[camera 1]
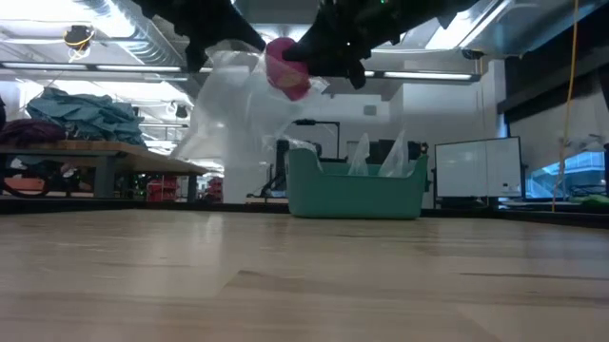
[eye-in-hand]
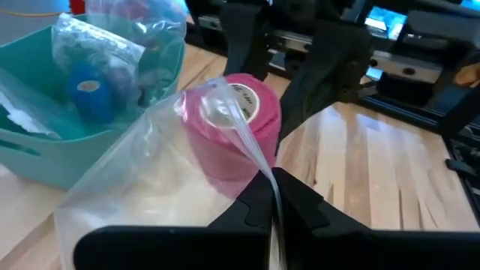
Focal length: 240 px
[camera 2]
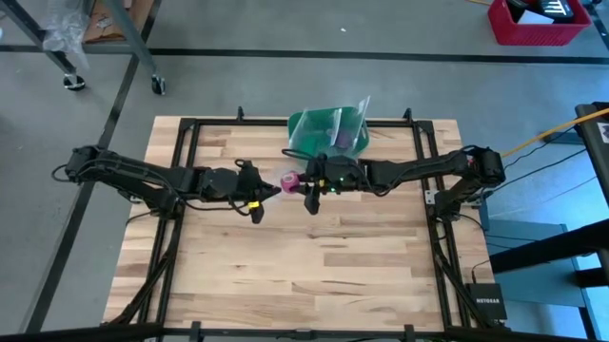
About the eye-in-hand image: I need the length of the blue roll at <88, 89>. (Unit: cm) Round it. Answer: 10 cm
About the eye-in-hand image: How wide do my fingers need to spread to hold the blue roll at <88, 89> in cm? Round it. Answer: 6 cm
